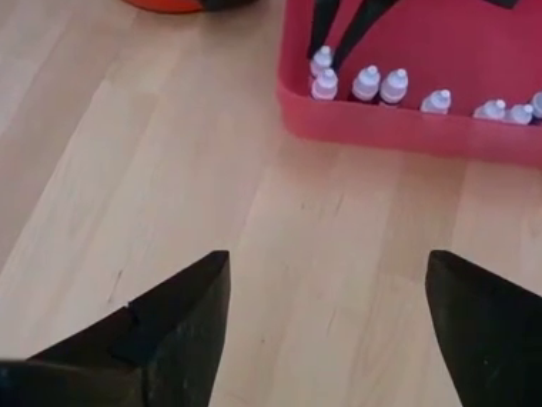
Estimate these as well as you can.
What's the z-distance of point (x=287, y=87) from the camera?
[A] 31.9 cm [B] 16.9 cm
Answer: [A]
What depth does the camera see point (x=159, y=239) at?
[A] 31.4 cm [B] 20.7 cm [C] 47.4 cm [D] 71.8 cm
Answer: [A]
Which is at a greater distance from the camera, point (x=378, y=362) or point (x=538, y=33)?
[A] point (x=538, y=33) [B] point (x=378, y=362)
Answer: [A]
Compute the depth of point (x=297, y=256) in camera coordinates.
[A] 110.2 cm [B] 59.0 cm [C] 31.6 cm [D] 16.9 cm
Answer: [C]
